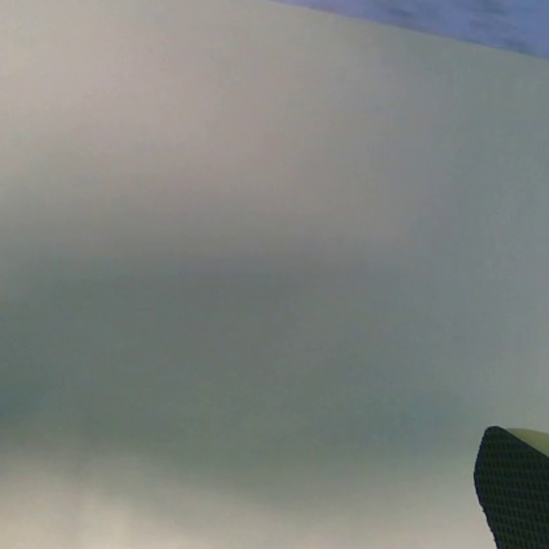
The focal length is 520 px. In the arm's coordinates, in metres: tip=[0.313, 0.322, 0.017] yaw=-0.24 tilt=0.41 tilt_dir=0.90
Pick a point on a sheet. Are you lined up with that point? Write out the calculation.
Sheet: at (233, 205)
Spot straight below the gripper: (221, 436)
Gap right in the image ~ 0.002 m
Gap up in the image ~ 0.045 m
Image right, in the arm's axes = (cos(yaw), sin(yaw)) = (cos(-0.24), sin(-0.24)) = (0.971, -0.238)
Image up, in the arm's axes = (-sin(yaw), cos(yaw)) = (0.238, 0.971)
Move = gap right * image right + gap up * image up = 0.002 * (0.971, -0.238) + 0.045 * (0.238, 0.971) = (0.013, 0.043) m
New position = tip + move = (0.313, 0.322) + (0.013, 0.043) = (0.326, 0.365) m
Length of the move = sqrt(0.013**2 + 0.043**2) = 0.045 m
Lined up (within 0.02 m)? 0.045 >= 0.02, so no
